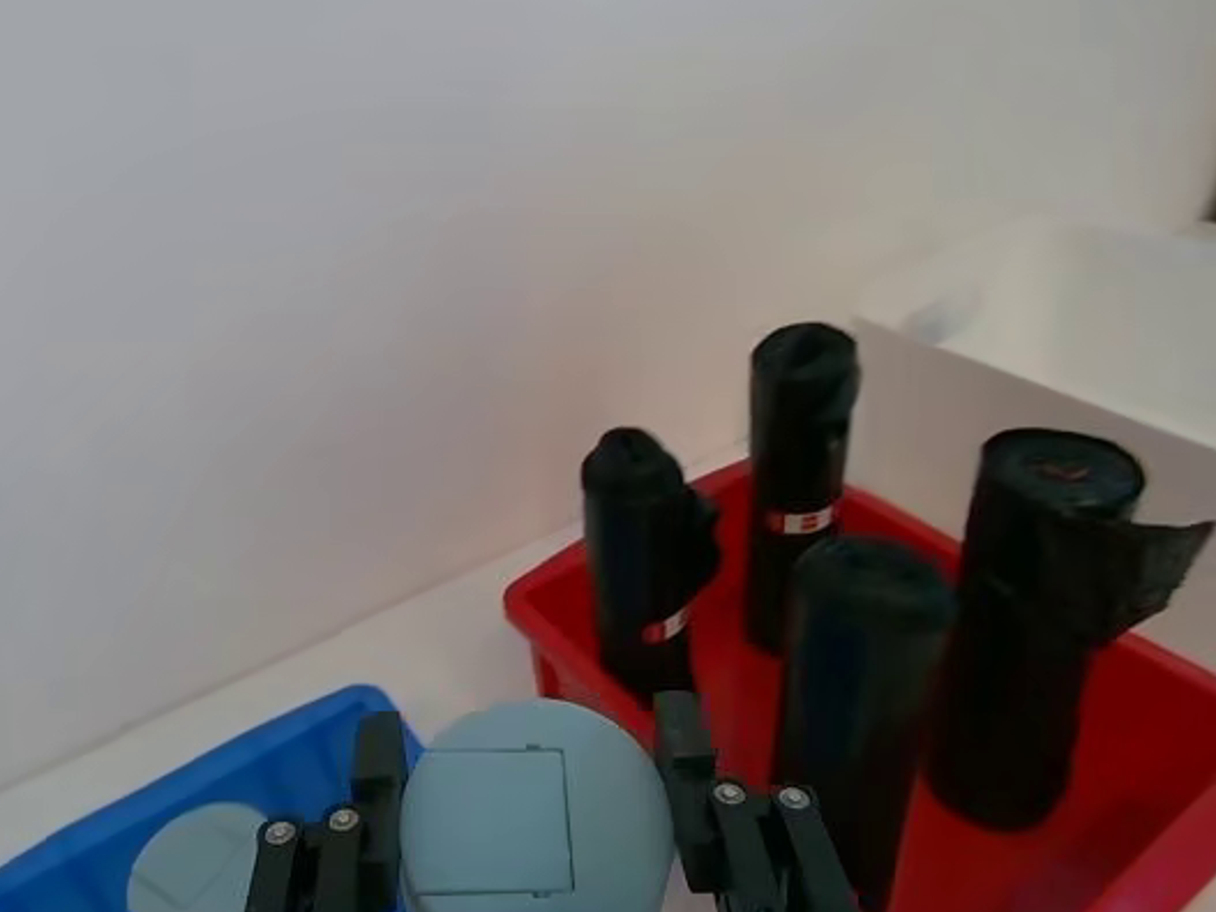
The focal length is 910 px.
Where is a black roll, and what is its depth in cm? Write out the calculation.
Position in the image: (804, 365)
Edge pixels: (753, 486), (840, 488)
Span in pixels = √((840 - 753)² + (488 - 486)²) = 87 px
Real span ≈ 3.5 cm
Distance = focal length × real span / span in pixels = 910 × 3.5 / 87 = 36.6 cm
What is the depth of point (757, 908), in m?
0.140
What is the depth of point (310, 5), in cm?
35.0
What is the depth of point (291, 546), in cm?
44.6
